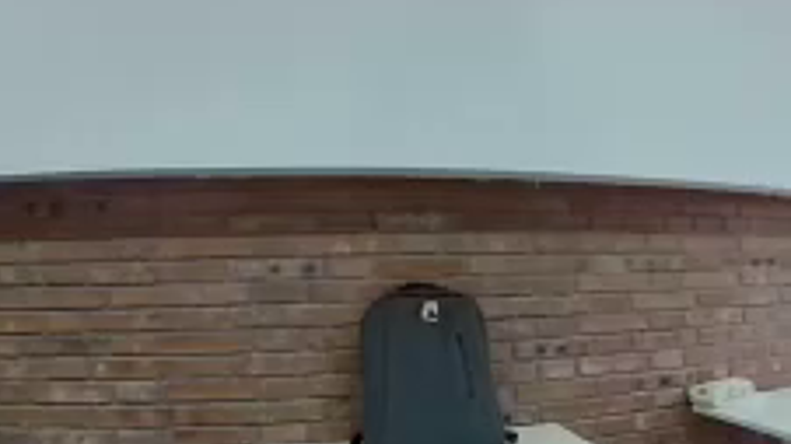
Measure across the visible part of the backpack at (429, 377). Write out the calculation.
Physical span ≈ 27.2 cm
Edge pixels: (362, 377), (491, 377)
Apparent span = 491 - 362 = 129 px
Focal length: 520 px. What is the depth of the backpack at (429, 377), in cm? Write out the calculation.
Depth = focal length × physical span / apparent span = 520 × 27.2 / 129 = 109.6 cm
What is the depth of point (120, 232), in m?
1.153
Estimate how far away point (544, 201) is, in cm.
140.8
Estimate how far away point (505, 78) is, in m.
1.229
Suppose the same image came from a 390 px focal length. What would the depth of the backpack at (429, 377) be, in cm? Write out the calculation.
Depth = focal length × physical span / apparent span = 390 × 27.2 / 129 = 82.2 cm
